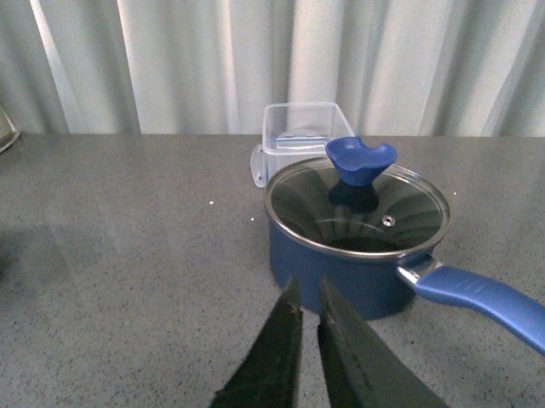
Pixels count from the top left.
**Question:** How far back from point column 172, row 384 is point column 26, row 55 along the optical axis? Reply in plain English.
**Answer:** Something like 38.3 centimeters.

**Question:** How far back from point column 328, row 261 is point column 485, row 68 along the optical axis? Reply in plain English.
**Answer:** Something like 36.3 centimeters.

**Question:** How far back from point column 289, row 302 is point column 190, row 152 along the optical axis? Reply in plain English.
**Answer:** Something like 54.2 centimeters.

**Question:** What's the depth of point column 185, row 364 in this frame? Reply in plain English.
**Answer:** Its depth is about 27.5 centimeters.

**Question:** Taking depth into account, what's the distance between point column 185, row 364 and point column 26, row 55? Reply in plain English.
**Answer:** Approximately 68.9 centimeters.

**Question:** what's the real distance point column 172, row 384 to point column 289, row 302
Reply in plain English.
**Answer:** It's about 22.5 centimeters.

